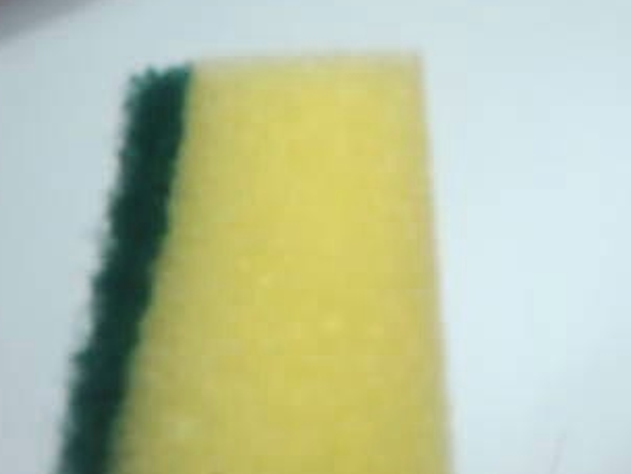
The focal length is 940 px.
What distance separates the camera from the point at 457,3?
1.417 ft

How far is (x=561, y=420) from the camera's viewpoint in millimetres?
295

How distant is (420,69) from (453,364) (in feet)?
0.490

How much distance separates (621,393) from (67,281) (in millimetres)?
221

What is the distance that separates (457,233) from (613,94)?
0.294 feet

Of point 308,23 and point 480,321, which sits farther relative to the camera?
point 308,23

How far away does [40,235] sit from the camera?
411mm

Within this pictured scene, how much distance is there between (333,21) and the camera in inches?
17.64

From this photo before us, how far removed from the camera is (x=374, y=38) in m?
0.433

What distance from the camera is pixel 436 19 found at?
16.86 inches

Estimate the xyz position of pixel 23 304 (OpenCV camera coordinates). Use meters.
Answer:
(-0.118, 0.027, 0.389)

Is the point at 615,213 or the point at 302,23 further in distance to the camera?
the point at 302,23

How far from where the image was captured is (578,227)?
338 mm

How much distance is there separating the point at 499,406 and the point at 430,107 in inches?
5.62

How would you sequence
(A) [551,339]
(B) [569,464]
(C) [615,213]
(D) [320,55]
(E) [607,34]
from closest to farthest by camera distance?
(B) [569,464]
(A) [551,339]
(C) [615,213]
(E) [607,34]
(D) [320,55]

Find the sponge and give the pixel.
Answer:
[275, 379]

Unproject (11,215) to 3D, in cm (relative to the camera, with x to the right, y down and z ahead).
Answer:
(-13.5, -1.0, 42.5)

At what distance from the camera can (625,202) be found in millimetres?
338
